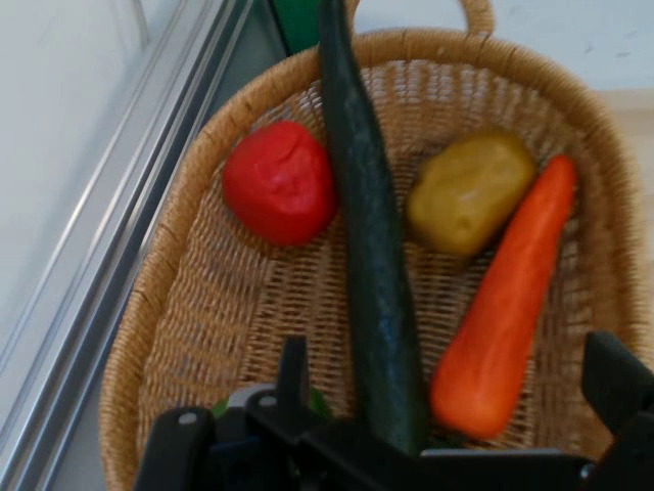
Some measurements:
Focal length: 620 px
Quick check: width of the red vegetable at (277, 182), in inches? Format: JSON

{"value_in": 2.7}

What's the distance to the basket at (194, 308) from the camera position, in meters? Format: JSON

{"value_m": 0.376}

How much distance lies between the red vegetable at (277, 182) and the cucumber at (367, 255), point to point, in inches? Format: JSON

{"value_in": 2.9}

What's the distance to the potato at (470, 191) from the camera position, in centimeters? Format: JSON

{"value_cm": 34.9}

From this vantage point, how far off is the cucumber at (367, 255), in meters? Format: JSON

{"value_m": 0.337}

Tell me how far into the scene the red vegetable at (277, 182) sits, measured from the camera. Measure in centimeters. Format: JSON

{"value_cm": 36.6}

